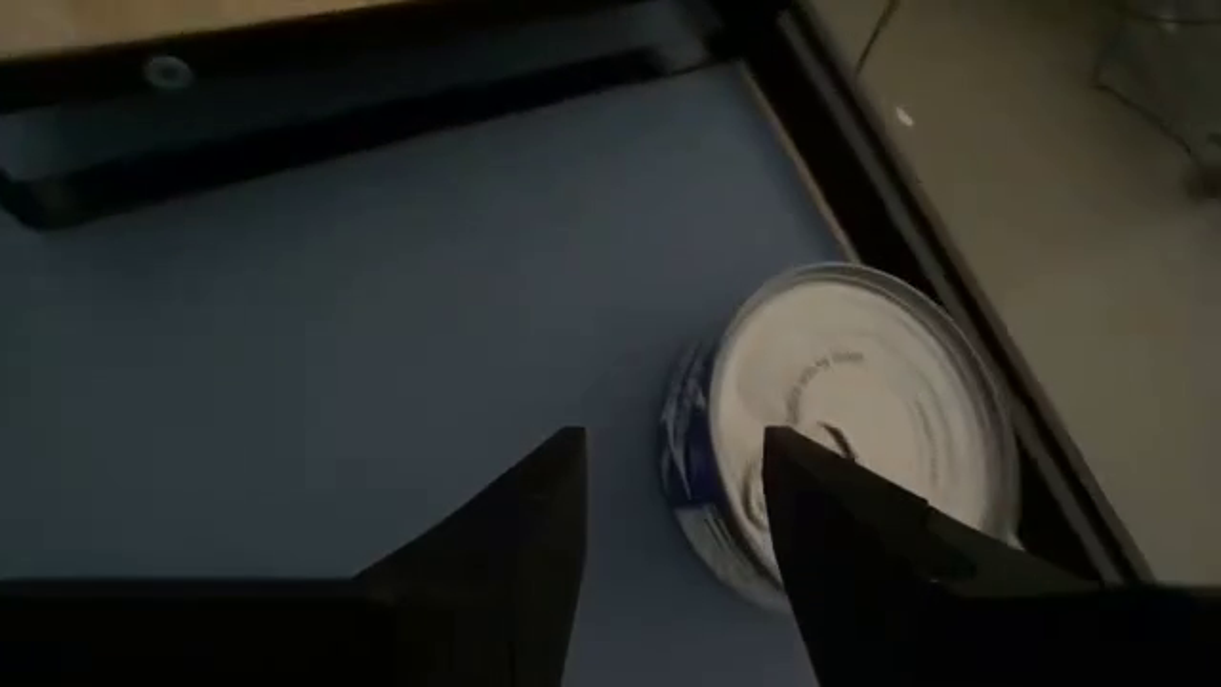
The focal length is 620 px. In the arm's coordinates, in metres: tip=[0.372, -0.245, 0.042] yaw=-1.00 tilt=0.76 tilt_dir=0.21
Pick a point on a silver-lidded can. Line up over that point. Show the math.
Silver-lidded can: pixel (842, 361)
Spot straight below the gripper: (590, 486)
Error right in the image: about 0.057 m
Error up in the image: about 0.030 m
Image right, in the arm's axes = (cos(yaw), sin(yaw)) = (cos(-1.00), sin(-1.00)) = (0.540, -0.841)
Image up, in the arm's axes = (-sin(yaw), cos(yaw)) = (0.841, 0.540)
Move = error right * image right + error up * image up = 0.057 * (0.540, -0.841) + 0.030 * (0.841, 0.540) = (0.056, -0.032) m
Goal = tip + move = (0.372, -0.245) + (0.056, -0.032) = (0.428, -0.277) m
Length of the move = sqrt(0.056^2 + (-0.032)^2) = 0.064 m
Already lined up (within 0.02 m)? 0.064 >= 0.02, so no
